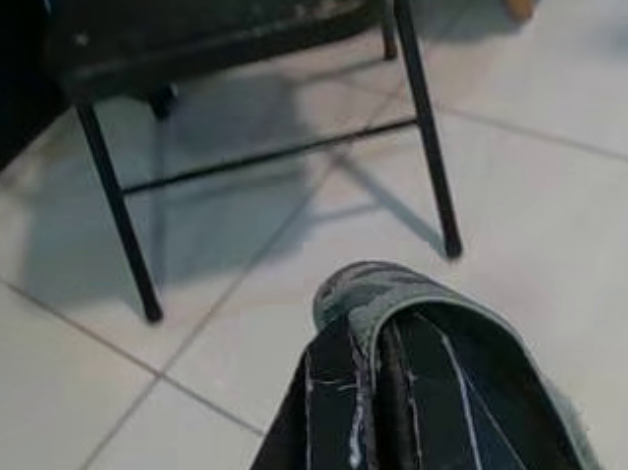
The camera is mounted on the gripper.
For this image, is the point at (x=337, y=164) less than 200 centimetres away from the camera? yes
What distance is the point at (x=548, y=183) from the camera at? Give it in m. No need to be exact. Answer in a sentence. From the lens, the point at (x=548, y=183) is about 1.04 metres away.
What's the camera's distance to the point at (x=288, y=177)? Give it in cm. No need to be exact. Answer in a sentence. The distance from the camera to the point at (x=288, y=177) is 114 centimetres.
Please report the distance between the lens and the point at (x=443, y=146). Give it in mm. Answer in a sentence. The camera is separated from the point at (x=443, y=146) by 1114 millimetres.
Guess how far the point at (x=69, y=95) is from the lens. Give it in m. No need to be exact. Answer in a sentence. The distance between the lens and the point at (x=69, y=95) is 0.80 metres.
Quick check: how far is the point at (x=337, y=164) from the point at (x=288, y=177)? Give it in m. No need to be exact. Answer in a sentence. Taking depth into account, the point at (x=337, y=164) and the point at (x=288, y=177) are 0.07 metres apart.
